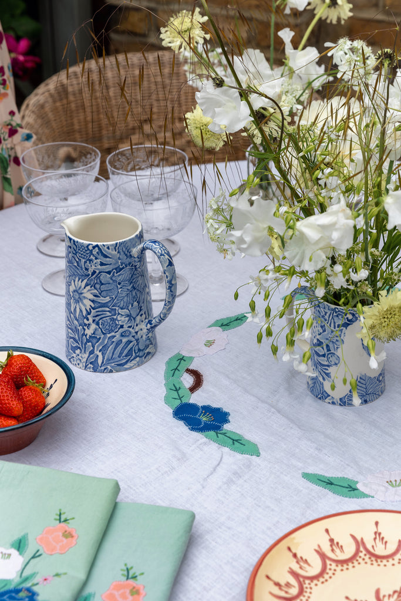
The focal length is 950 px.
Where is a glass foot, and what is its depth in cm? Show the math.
Pixel: (161, 289)
Endpoints: (150, 294), (186, 282)
Size in the image = √((186 - 150)² + (294 - 282)²) = 38 px
Actual size ≈ 4.6 cm
Distance = focal length · actual size / size in the image = 950 · 4.6 / 38 = 115.0 cm
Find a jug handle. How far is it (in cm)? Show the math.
Pixel: (167, 279)
Endpoints: (160, 242), (166, 318)
Size in the image = √((166 - 160)² + (318 - 242)²) = 76 px
Actual size ≈ 7.8 cm
Distance = focal length · actual size / size in the image = 950 · 7.8 / 76 = 97.5 cm
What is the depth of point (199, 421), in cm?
94.8
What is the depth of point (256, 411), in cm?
96.0
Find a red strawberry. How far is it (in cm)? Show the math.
Pixel: (31, 401)
Endpoints: (27, 421), (34, 382)
Size in the image = √((34 - 27)² + (421 - 382)²) = 40 px
Actual size ≈ 3.7 cm
Distance = focal length · actual size / size in the image = 950 · 3.7 / 40 = 87.9 cm
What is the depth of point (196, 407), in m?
0.965
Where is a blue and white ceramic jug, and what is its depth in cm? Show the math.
Pixel: (111, 292)
Endpoints: (108, 213), (114, 370)
Size in the image = √((114 - 108)² + (370 - 213)²) = 157 px
Actual size ≈ 16.2 cm
Distance = focal length · actual size / size in the image = 950 · 16.2 / 157 = 98.0 cm
